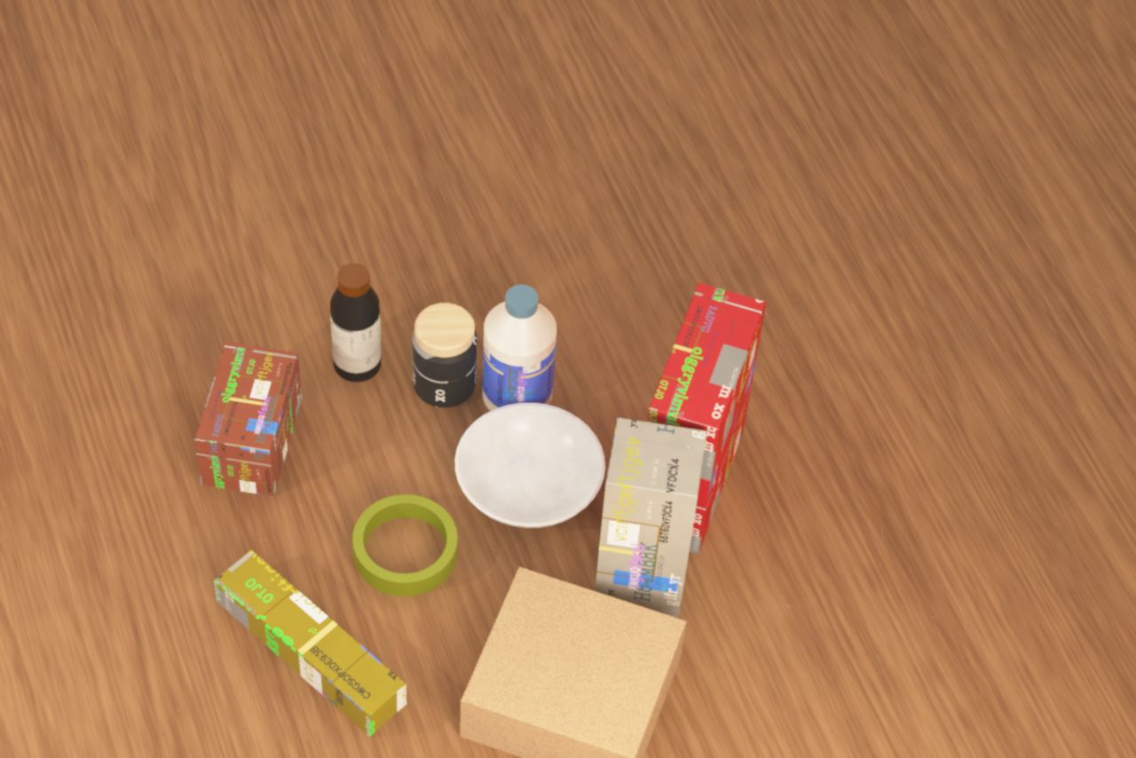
Operator: How do the bottle at 518,351 and the surface at 838,31 compare, which is closer to the camera? Reply in plain English.
Robot: I'd say the bottle at 518,351.
Operator: How do the surface at 1003,285 and the box at 711,386 compare, which is closer to the camera? Reply in plain English.
Robot: I'd say the box at 711,386.
Operator: Depth reading at the surface at 556,450? Reply in plain English.
Robot: That's 7 feet.
Operator: Give the depth of the surface at 780,601 relative to the camera. Reply in plain English.
Robot: Approximately 7 feet.
Operator: Need depth of the surface at 1106,490 from the camera. Reply in plain English.
Robot: I'd estimate 7 feet.
